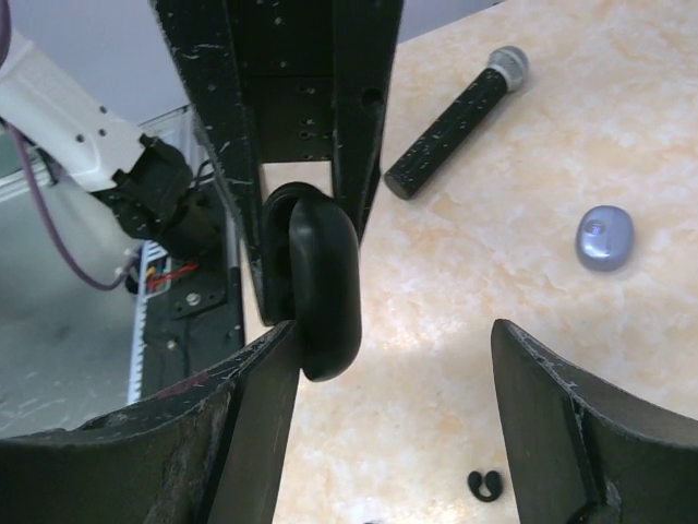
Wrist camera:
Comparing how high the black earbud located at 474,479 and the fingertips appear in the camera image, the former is lower.
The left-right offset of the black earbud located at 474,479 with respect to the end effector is 5 centimetres to the right.
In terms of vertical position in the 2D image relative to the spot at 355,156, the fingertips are further down.
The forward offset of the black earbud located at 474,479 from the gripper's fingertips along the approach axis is 3 centimetres.
